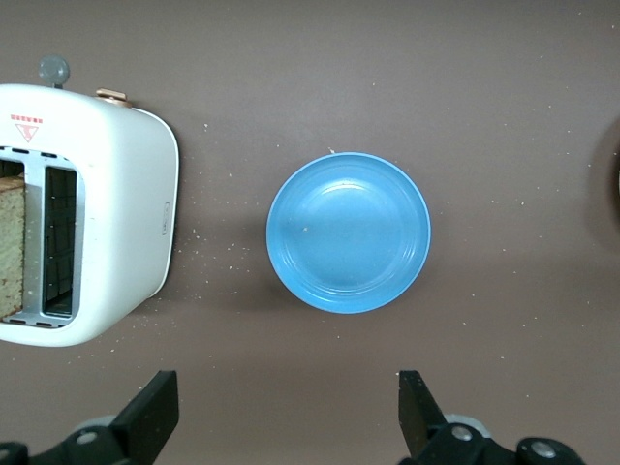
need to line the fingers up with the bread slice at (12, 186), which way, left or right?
Left
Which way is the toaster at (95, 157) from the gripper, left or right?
Left
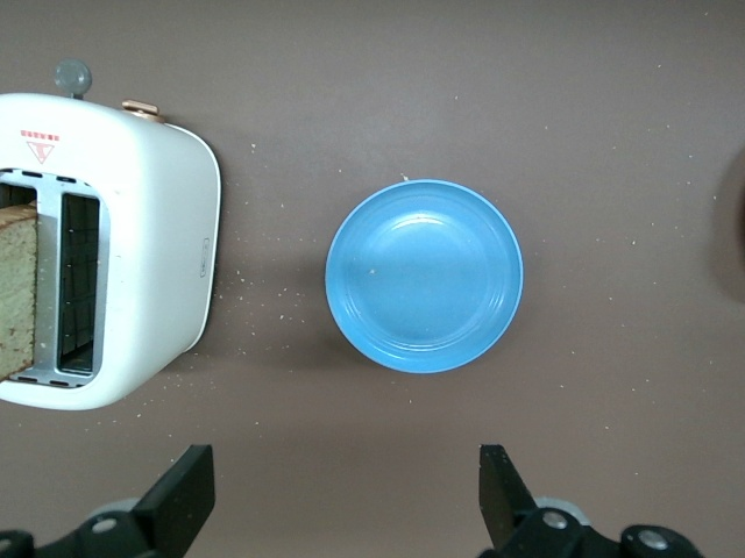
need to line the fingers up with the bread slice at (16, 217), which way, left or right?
Left
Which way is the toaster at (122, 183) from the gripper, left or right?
Left
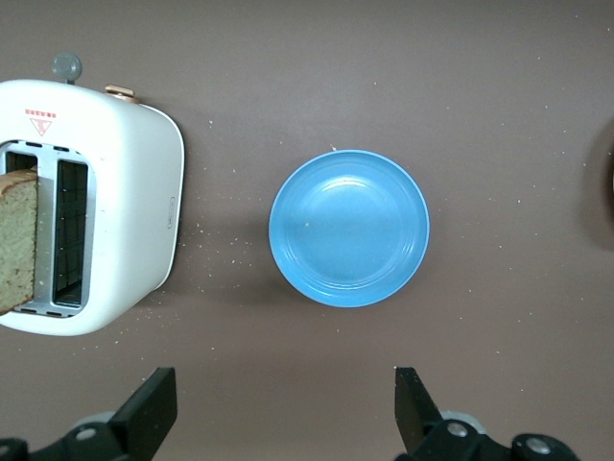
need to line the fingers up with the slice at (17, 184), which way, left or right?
Left
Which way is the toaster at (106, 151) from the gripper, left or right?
Left
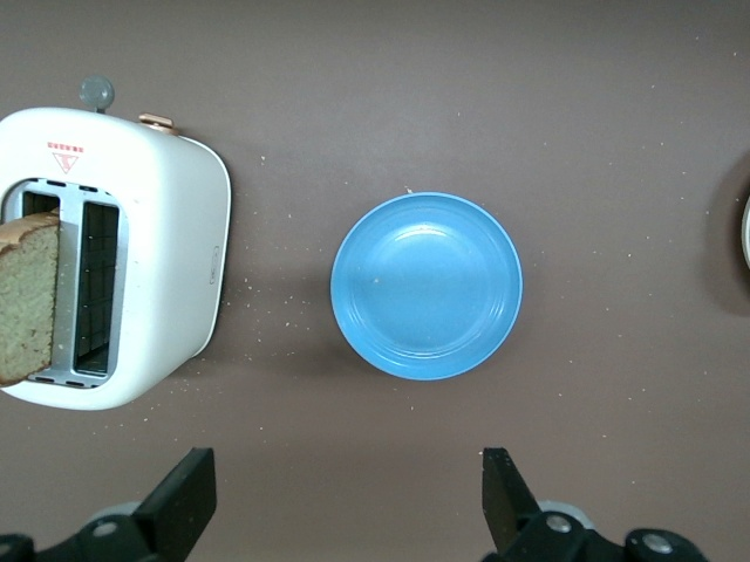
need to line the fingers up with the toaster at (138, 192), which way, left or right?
Left
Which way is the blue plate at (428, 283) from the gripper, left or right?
Right
